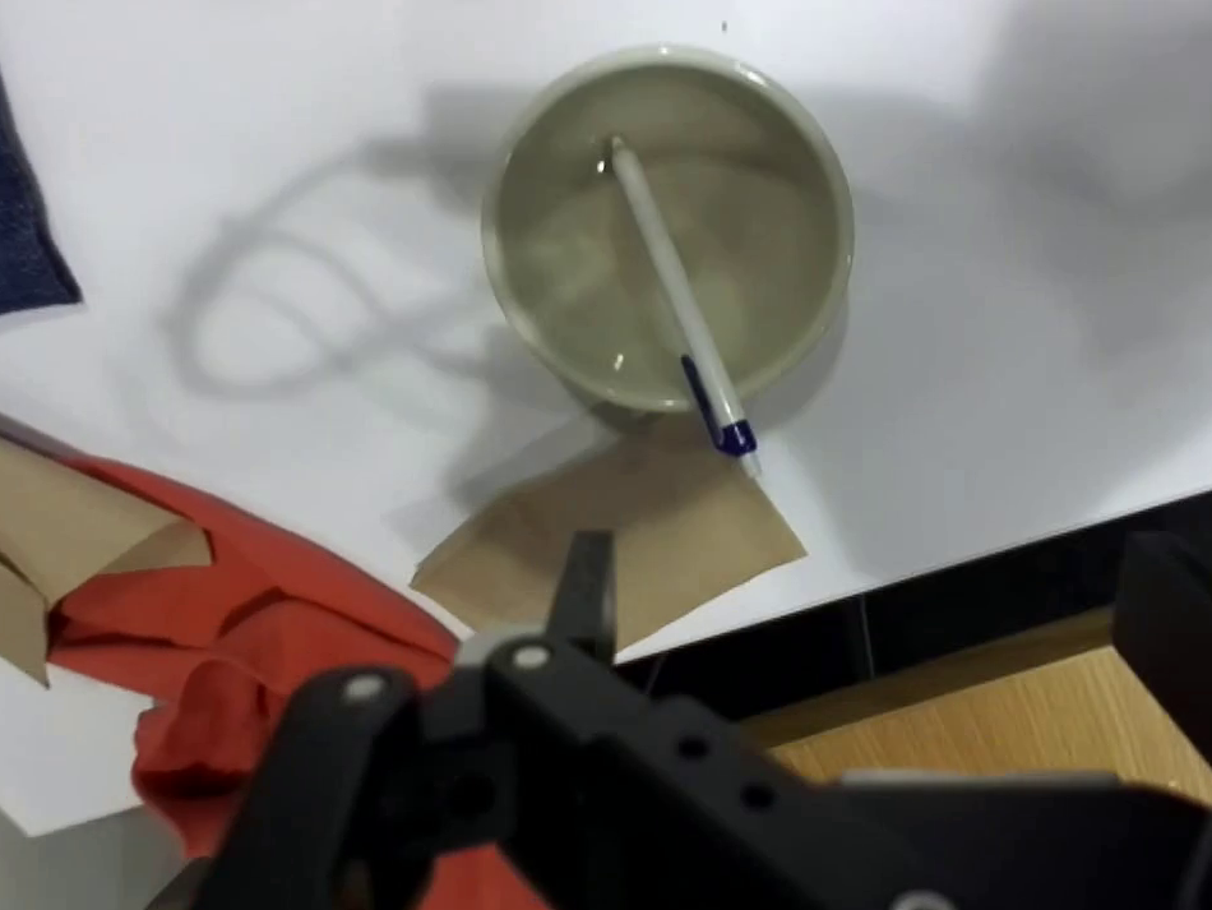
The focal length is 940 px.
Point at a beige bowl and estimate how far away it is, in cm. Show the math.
Pixel: (744, 170)
Edges: (517, 129), (822, 333)
Size in the image = sqrt((822 - 517)^2 + (333 - 129)^2) = 367 px
Actual size: about 13.1 cm
Distance from the camera = focal length * actual size / size in the image = 940 * 13.1 / 367 = 33.6 cm
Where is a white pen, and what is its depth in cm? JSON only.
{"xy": [715, 397], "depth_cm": 34.6}
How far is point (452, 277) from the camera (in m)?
0.410
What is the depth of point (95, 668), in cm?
49.1
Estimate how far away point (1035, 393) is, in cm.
42.3
